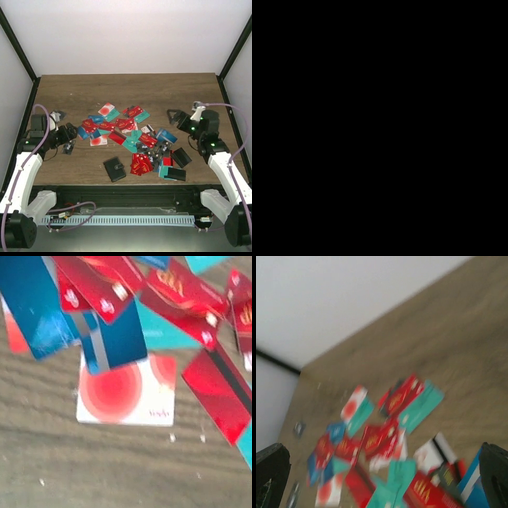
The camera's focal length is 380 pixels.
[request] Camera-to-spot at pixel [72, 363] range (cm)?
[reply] 26.6
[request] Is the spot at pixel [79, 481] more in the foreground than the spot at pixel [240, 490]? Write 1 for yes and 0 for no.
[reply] 1
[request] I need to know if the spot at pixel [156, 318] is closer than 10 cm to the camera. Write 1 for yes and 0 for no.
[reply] 0
